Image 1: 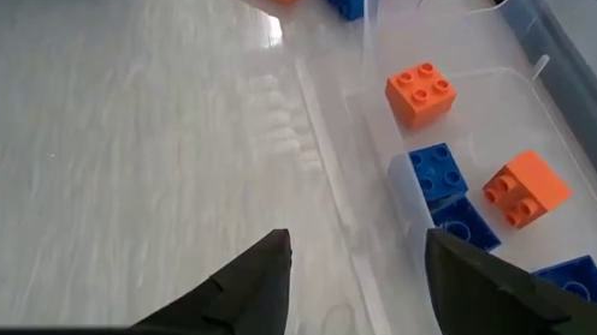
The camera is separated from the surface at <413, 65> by 29 centimeters.
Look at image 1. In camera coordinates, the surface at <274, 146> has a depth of 26 centimeters.
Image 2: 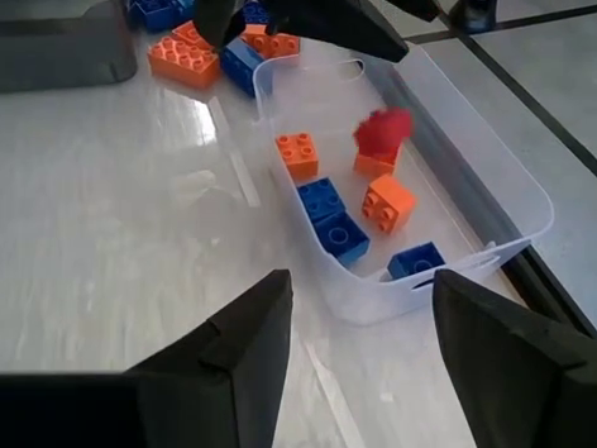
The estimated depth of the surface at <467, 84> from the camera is 185 centimeters.
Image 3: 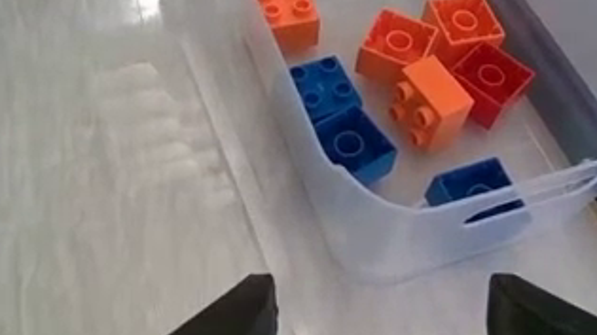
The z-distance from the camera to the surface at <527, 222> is 26 centimeters.
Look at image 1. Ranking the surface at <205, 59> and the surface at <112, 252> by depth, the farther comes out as the surface at <205, 59>.
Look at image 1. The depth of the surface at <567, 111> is 26 centimeters.
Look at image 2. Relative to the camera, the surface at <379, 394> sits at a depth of 25 centimeters.
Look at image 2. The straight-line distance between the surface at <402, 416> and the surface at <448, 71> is 196 centimeters.
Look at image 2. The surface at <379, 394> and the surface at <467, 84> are 191 centimeters apart.
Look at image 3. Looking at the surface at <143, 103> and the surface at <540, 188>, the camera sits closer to the surface at <540, 188>.
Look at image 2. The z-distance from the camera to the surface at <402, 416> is 24 centimeters.
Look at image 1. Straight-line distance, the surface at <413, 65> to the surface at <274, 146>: 12 centimeters.
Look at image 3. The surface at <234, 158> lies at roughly 30 centimeters from the camera.
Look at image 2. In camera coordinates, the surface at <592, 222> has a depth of 142 centimeters.
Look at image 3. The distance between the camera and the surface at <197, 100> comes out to 32 centimeters.
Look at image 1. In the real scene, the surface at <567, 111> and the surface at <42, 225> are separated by 34 centimeters, point to point.
